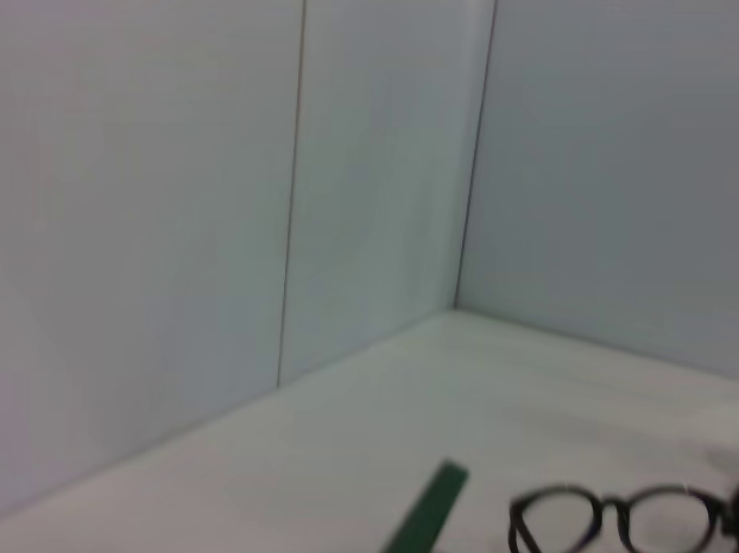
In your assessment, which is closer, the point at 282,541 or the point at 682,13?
the point at 282,541

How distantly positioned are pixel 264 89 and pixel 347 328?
286 mm

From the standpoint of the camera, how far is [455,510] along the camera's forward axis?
503mm

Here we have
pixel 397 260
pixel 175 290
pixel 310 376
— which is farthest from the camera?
pixel 397 260

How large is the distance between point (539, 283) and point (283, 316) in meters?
0.406

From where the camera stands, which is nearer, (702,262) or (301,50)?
(301,50)

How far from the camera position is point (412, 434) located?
608 mm

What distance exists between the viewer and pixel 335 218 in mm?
672

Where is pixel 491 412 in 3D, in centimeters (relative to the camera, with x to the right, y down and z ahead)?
(11.2, 12.5, 66.6)

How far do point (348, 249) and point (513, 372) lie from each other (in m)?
0.226

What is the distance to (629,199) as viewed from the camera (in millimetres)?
841

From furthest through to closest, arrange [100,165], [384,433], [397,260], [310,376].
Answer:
1. [397,260]
2. [310,376]
3. [384,433]
4. [100,165]

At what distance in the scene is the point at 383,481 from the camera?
0.531 m

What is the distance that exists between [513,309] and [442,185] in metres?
0.200

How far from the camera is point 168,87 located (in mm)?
462

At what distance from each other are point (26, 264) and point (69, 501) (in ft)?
0.542

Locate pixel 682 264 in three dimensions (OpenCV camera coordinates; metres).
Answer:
(0.352, -0.014, 0.826)

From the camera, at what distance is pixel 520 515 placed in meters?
0.430

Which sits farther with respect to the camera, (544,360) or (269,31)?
(544,360)

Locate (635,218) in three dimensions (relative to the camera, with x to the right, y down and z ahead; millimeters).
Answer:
(305, -66, 842)

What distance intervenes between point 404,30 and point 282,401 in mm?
369

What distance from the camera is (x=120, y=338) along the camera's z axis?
0.481m

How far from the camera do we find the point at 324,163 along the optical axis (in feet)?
2.085
